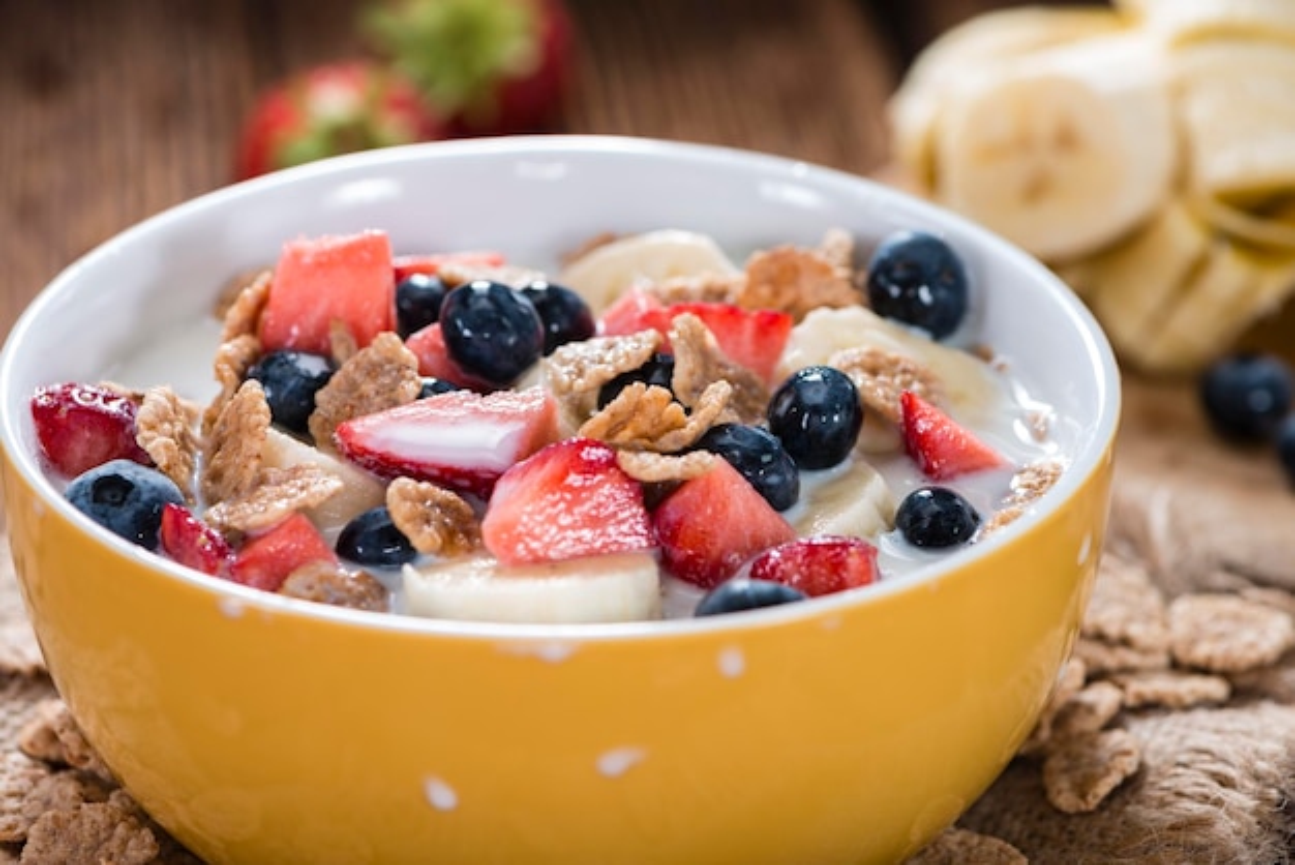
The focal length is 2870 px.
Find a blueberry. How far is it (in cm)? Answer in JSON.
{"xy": [125, 499], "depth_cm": 33.0}
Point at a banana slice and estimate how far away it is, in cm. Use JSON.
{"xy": [538, 590], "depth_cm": 31.6}
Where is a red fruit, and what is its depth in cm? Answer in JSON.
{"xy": [454, 437], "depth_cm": 34.0}
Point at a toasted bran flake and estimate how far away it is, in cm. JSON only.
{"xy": [654, 419], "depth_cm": 33.9}
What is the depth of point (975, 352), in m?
0.393
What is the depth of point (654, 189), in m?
0.420
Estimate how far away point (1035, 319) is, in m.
0.383
